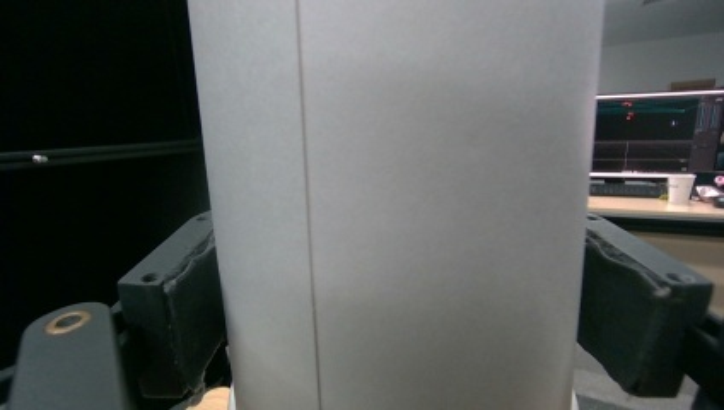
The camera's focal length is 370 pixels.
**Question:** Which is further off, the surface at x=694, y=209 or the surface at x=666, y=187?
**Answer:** the surface at x=666, y=187

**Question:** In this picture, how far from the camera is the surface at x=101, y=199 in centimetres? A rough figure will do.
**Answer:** The depth is 100 centimeters.

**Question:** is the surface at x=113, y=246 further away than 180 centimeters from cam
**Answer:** no

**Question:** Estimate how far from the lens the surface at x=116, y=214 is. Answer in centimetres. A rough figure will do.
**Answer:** About 105 centimeters.

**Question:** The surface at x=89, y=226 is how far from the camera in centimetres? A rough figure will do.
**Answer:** I'd estimate 99 centimeters.

